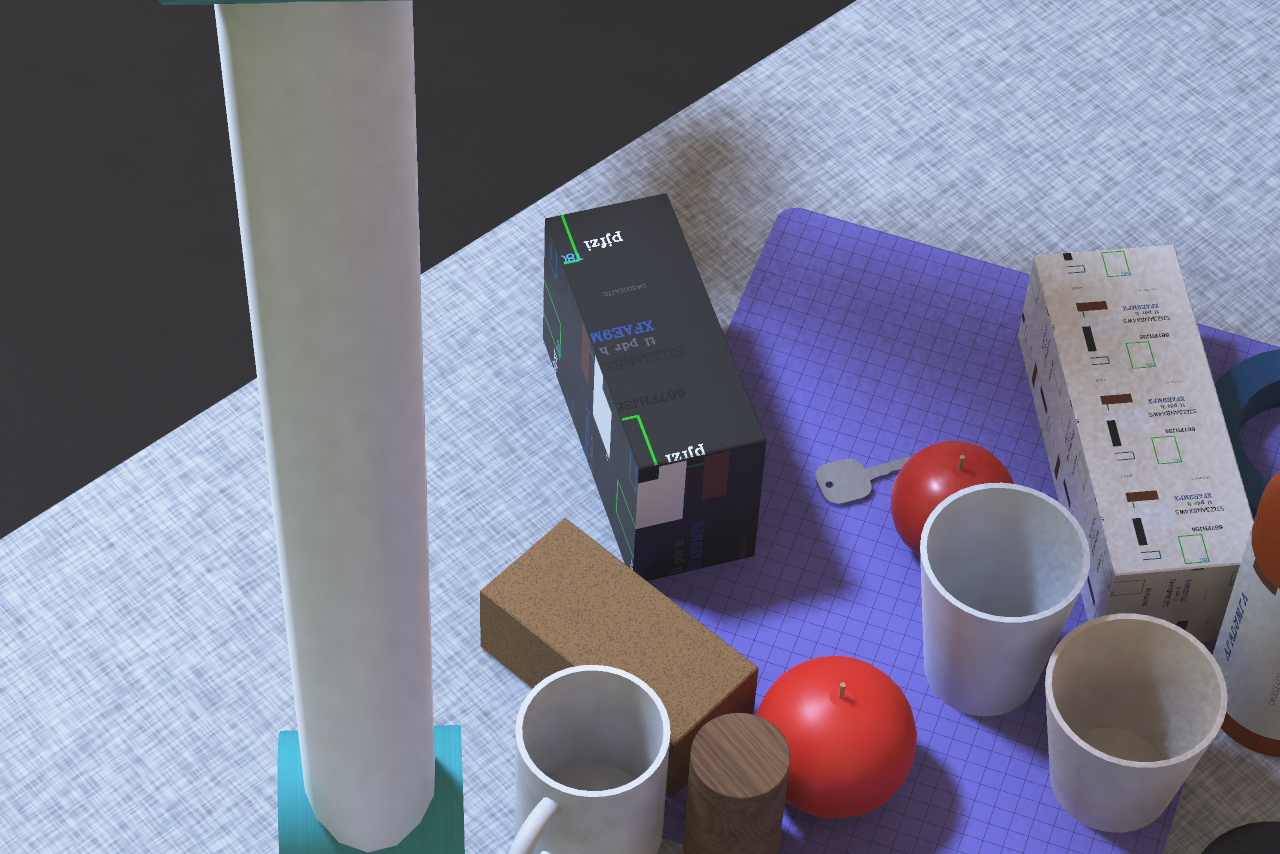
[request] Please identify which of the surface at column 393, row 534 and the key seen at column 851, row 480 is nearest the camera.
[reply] The surface at column 393, row 534
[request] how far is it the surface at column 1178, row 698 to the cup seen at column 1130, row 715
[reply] Approx. 0.03 m
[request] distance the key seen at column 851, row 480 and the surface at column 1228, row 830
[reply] Approx. 0.26 m
